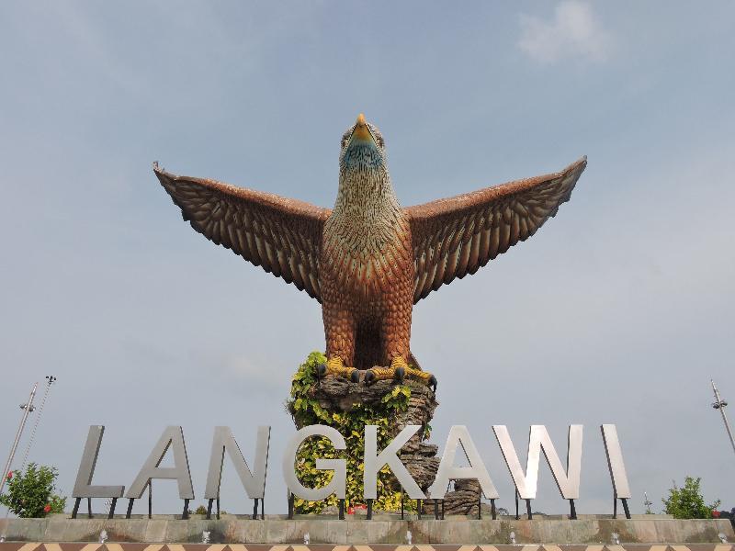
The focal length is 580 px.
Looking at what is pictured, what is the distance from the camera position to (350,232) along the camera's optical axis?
1146cm

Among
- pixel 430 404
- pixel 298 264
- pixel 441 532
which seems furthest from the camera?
pixel 298 264

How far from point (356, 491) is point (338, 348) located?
2.69 meters

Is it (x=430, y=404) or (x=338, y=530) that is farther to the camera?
(x=430, y=404)

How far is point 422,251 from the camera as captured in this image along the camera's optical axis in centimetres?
1295

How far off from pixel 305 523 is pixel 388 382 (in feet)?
12.5

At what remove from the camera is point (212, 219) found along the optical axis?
44.5 ft

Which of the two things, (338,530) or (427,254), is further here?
(427,254)

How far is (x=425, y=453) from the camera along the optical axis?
10.6m

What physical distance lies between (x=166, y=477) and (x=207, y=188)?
681 centimetres

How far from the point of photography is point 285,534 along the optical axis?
24.4 ft

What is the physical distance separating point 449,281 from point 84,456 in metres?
8.28

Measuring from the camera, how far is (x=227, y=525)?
748cm

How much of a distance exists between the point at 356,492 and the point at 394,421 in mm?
1436

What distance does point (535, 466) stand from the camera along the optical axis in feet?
27.1

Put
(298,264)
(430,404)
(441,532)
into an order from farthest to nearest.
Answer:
(298,264), (430,404), (441,532)

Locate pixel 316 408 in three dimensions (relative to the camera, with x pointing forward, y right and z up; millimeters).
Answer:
(10953, -967, -2518)

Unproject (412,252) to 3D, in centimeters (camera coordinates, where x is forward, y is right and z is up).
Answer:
(1220, 94, 49)

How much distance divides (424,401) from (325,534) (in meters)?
4.15

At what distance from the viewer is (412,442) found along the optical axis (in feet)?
34.8

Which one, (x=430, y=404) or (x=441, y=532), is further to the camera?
(x=430, y=404)

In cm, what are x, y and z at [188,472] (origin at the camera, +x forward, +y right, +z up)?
(834, -258, -284)

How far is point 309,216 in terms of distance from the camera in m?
12.5
